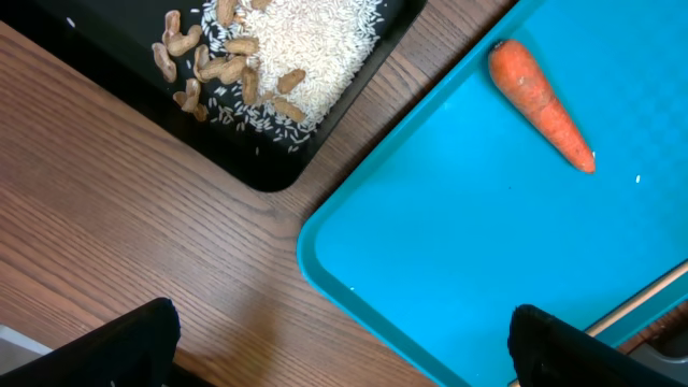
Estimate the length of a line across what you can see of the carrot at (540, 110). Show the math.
Real size ≈ 2.5 cm
Edge pixels: (528, 119), (558, 99)
Size in pixels = sqrt((558 - 528)^2 + (119 - 99)^2) = 36 px
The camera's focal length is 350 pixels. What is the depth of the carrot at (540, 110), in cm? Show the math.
Depth = focal length * real size / size in pixels = 350 * 2.5 / 36 = 24.3 cm
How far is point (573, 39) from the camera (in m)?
0.255
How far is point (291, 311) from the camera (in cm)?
33.4
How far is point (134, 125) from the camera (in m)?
0.276
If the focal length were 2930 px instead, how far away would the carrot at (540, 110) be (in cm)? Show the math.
Depth = focal length * real size / size in pixels = 2930 * 2.5 / 36 = 203.5 cm
